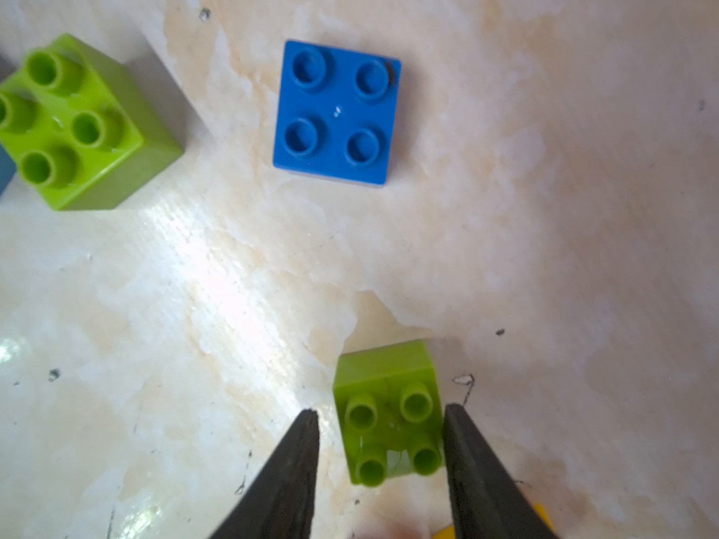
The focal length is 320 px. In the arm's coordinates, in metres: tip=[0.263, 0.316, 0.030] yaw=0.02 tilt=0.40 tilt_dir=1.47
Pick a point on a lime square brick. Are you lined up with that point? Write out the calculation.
Lime square brick: at (74, 122)
Spot straight below the gripper: (382, 426)
Offset right in the picture ≈ -0.080 m
Offset up in the picture ≈ 0.082 m
Picture right, in the arm's axes = (cos(yaw), sin(yaw)) = (cos(0.02), sin(0.02)) = (1.000, 0.020)
Picture up, in the arm's axes = (-sin(yaw), cos(yaw)) = (-0.020, 1.000)
Move = offset right × picture right + offset up × picture up = -0.080 × (1.000, 0.020) + 0.082 × (-0.020, 1.000) = (-0.082, 0.080) m
Goal = tip + move = (0.263, 0.316) + (-0.082, 0.080) = (0.181, 0.396) m
Length of the move = √((-0.082)² + 0.080²) = 0.115 m
Lined up (within 0.02 m)? 0.115 ≥ 0.02, so no
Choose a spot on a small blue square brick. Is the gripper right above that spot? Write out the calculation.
Small blue square brick: at (340, 86)
Spot straight below the gripper: (382, 426)
Offset right in the picture ≈ -0.012 m
Offset up in the picture ≈ 0.092 m
Picture right, in the arm's axes = (cos(yaw), sin(yaw)) = (cos(0.02), sin(0.02)) = (1.000, 0.020)
Picture up, in the arm's axes = (-sin(yaw), cos(yaw)) = (-0.020, 1.000)
Move = offset right × picture right + offset up × picture up = -0.012 × (1.000, 0.020) + 0.092 × (-0.020, 1.000) = (-0.014, 0.092) m
Goal = tip + move = (0.263, 0.316) + (-0.014, 0.092) = (0.249, 0.408) m
Length of the move = √((-0.014)² + 0.092²) = 0.093 m
Lined up (within 0.02 m)? 0.093 ≥ 0.02, so no
